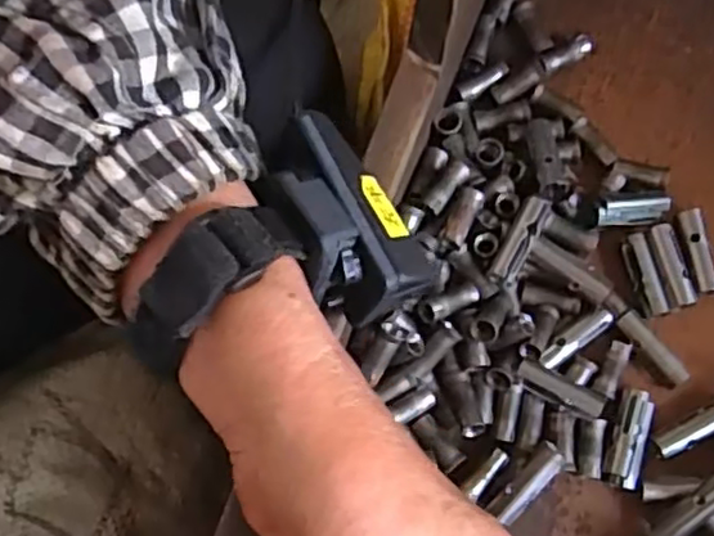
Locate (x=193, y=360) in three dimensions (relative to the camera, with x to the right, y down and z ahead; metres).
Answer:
(-0.050, 0.030, 0.249)

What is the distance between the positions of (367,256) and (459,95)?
136 mm

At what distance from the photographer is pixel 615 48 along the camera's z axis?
1.250 ft

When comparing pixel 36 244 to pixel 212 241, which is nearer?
pixel 212 241

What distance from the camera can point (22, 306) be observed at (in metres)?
0.424

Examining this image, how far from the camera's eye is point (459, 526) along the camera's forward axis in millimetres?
221

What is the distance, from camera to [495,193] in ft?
1.117

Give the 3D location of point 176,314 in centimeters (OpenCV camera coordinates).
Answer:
(-5.2, 1.4, 23.3)

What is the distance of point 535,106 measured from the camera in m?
0.367

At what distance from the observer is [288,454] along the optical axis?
219mm

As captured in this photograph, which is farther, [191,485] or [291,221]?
[191,485]

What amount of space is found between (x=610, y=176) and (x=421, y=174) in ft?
0.275

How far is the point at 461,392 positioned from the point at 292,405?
0.117 metres

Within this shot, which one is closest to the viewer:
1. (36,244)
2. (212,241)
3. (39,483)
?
(212,241)

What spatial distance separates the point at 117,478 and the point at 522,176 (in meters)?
0.211

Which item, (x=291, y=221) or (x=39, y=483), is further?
(x=39, y=483)

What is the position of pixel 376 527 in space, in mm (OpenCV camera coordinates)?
(5, 70, 208)

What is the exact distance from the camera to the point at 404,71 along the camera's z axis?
32.6 cm

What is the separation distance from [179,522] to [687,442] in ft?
0.692

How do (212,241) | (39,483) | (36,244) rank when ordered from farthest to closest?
(39,483) → (36,244) → (212,241)

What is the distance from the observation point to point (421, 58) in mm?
322

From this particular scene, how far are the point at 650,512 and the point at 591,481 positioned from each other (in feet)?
0.087

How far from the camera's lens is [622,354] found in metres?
0.327
